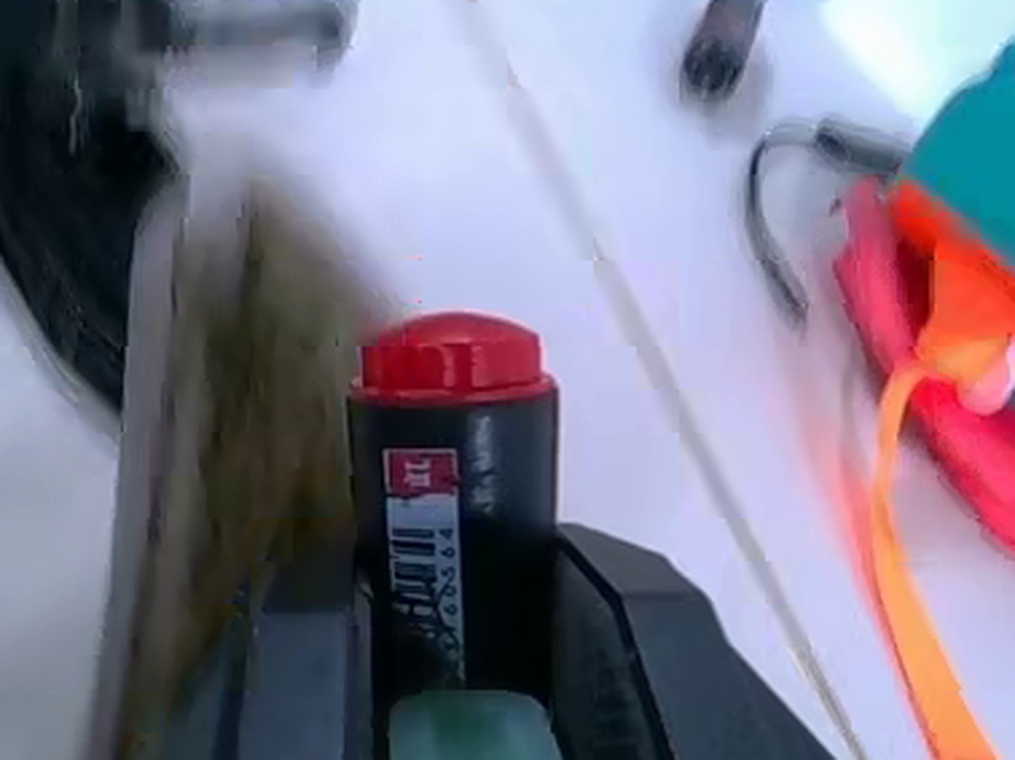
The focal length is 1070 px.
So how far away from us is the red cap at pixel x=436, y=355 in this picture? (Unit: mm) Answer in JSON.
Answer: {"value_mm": 89}
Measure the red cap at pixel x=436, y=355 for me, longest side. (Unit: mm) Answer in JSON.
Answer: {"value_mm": 16}
